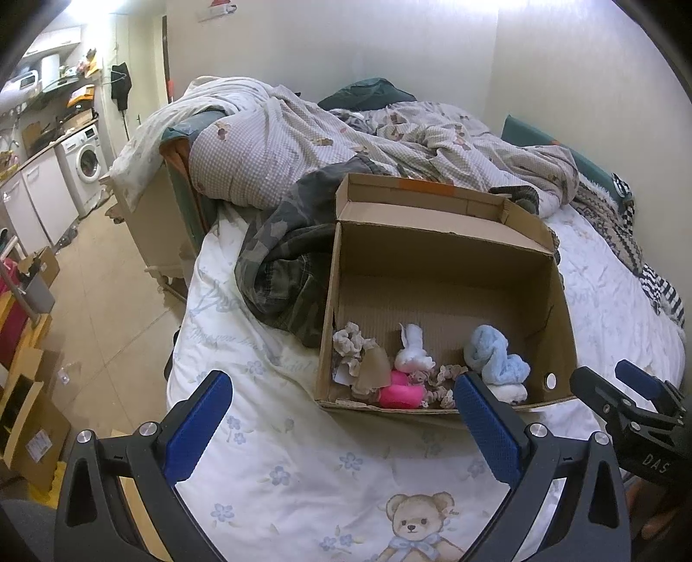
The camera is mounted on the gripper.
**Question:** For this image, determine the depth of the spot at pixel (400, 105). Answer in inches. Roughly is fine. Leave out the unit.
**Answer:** 47

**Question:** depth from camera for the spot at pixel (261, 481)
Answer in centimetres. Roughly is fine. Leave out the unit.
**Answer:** 21

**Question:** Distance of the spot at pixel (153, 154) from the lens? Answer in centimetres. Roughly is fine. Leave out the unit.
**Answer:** 50

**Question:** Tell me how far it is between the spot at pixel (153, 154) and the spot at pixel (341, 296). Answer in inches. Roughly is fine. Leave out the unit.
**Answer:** 25

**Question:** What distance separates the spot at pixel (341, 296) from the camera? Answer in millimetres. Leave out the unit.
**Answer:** 348

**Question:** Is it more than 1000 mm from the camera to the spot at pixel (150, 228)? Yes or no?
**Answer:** No

